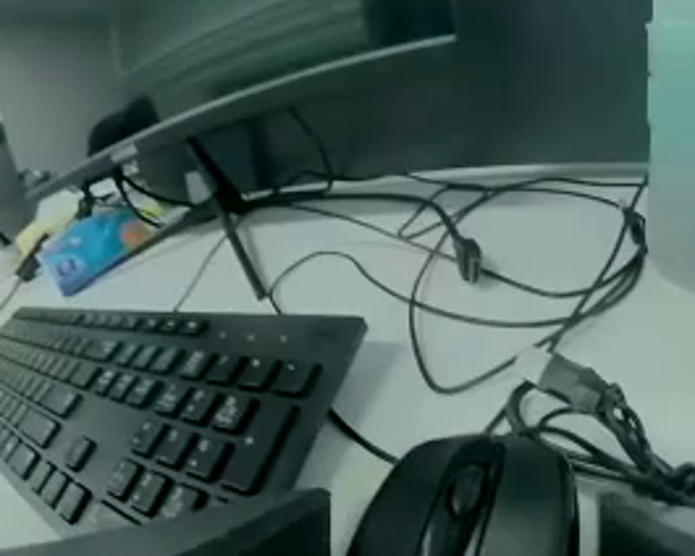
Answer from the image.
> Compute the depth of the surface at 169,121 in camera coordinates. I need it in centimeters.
34.9 centimeters
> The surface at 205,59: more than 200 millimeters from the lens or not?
yes
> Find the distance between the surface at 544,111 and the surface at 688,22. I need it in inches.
7.2 inches
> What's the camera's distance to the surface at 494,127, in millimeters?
303 millimeters
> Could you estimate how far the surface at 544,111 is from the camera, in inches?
10.8 inches
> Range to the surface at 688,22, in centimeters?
9.7 centimeters
